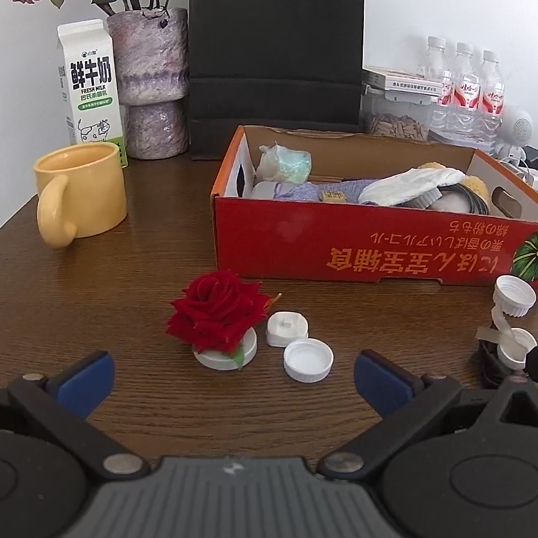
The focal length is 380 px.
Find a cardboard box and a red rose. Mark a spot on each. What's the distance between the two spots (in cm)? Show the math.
Cardboard box: at (280, 239), depth ~ 27.9 cm
Red rose: at (221, 307), depth ~ 21.4 cm
Offset in the image plane ~ 5.9 cm
Depth offset = 27.9 - 21.4 = 6.5 cm
Straight-line distance = sqrt(offset in the image plane**2 + depth offset**2) = sqrt(5.9**2 + 6.5**2) = 8.8 cm
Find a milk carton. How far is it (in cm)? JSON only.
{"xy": [86, 70], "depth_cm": 44.8}
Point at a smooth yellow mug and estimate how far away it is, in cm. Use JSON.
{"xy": [81, 179], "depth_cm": 33.4}
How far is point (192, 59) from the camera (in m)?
0.494
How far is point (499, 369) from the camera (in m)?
0.191
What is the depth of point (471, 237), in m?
0.258
